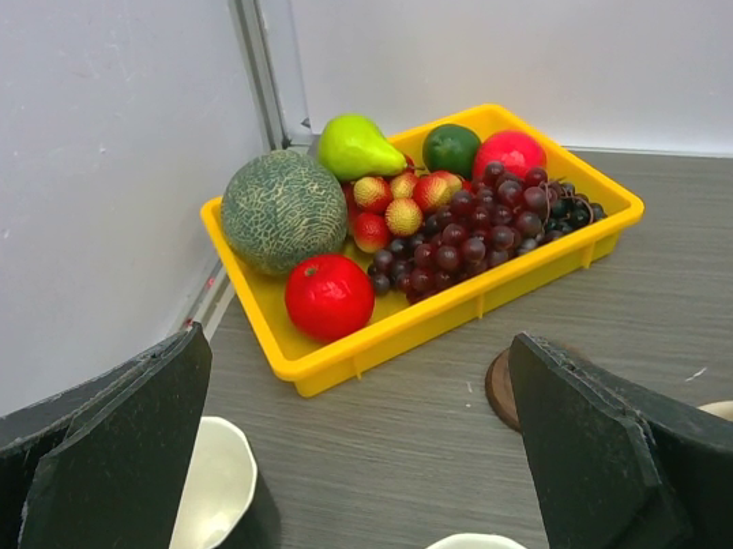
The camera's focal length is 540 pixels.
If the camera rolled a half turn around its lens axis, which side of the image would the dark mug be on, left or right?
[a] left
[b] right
b

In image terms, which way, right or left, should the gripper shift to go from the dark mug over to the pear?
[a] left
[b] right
b

